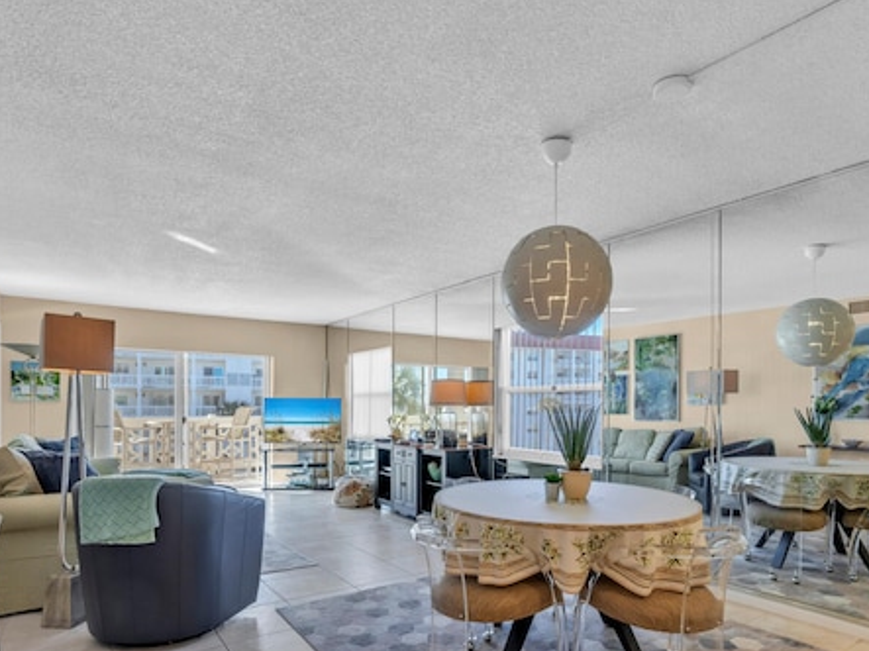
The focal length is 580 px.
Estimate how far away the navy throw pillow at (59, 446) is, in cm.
532.4
